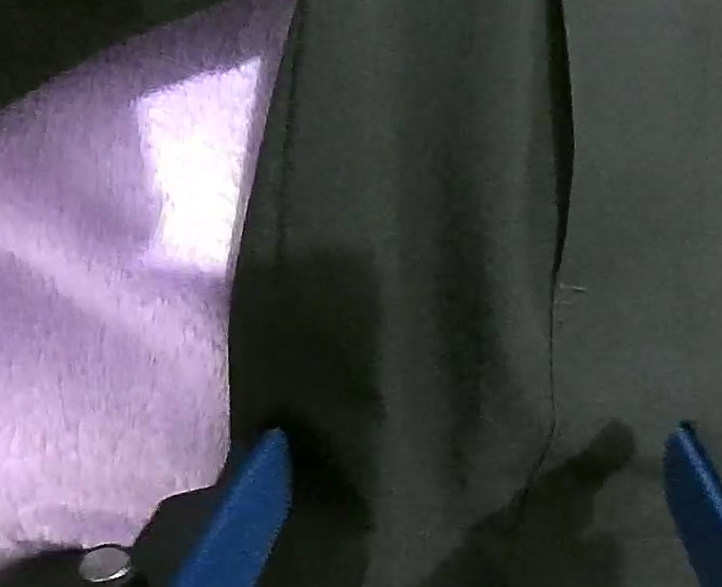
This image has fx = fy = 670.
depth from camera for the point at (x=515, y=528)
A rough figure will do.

5 inches.

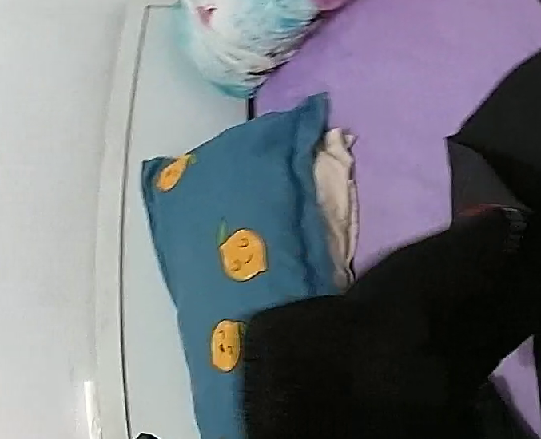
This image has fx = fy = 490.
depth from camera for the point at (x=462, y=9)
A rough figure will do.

26 inches.

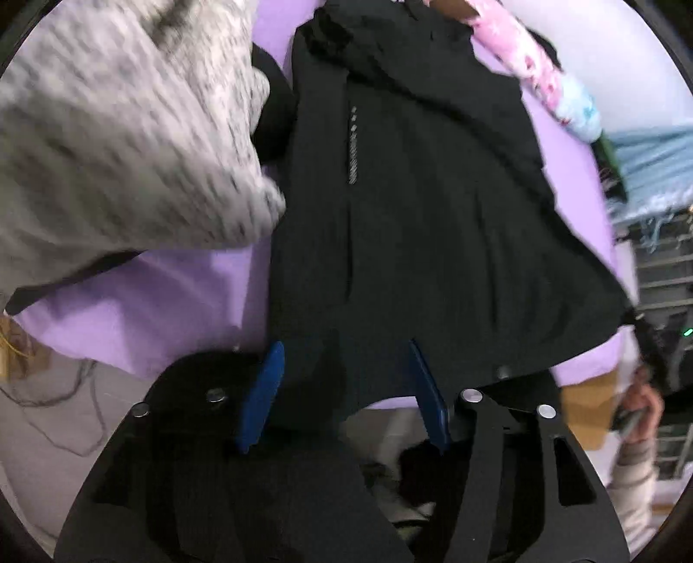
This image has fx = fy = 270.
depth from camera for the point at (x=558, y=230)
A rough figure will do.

16 inches.

